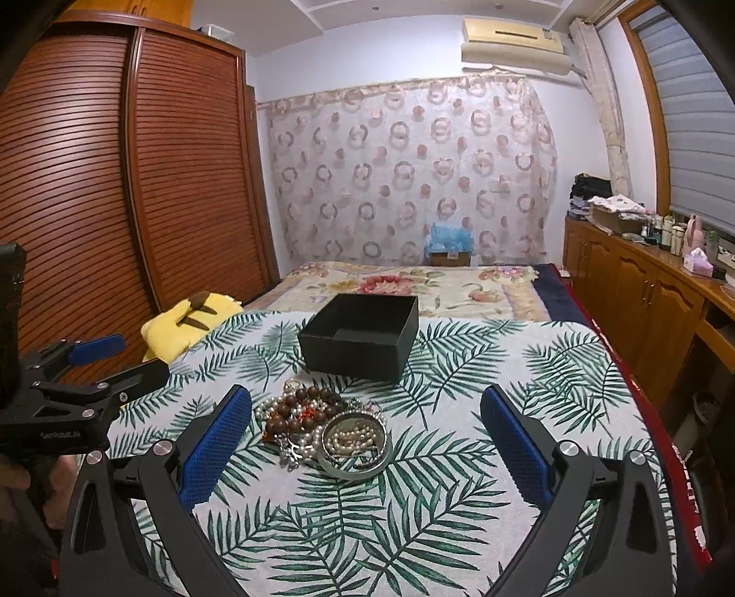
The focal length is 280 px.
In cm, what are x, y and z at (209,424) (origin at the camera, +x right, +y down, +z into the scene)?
(-5.4, 3.9, 8.1)

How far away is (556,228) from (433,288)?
1.427m

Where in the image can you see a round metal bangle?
(355, 444)

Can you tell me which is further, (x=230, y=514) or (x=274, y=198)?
(x=274, y=198)

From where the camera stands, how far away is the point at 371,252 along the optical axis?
230.3 cm

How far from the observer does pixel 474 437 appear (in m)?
0.237

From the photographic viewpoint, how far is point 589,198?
4.716ft

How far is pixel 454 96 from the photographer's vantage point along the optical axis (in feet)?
5.256

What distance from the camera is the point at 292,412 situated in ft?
0.945

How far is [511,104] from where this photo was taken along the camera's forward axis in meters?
1.492

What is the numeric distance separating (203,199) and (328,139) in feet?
4.509

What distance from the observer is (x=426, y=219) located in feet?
6.903

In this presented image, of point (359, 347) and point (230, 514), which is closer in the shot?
point (230, 514)

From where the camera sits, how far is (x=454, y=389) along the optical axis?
302mm

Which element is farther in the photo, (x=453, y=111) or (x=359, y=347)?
(x=453, y=111)

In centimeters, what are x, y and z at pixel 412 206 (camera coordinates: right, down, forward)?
(35.5, -80.5, 208.1)

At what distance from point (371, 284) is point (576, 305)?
0.972 m

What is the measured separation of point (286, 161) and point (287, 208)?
16.74 inches
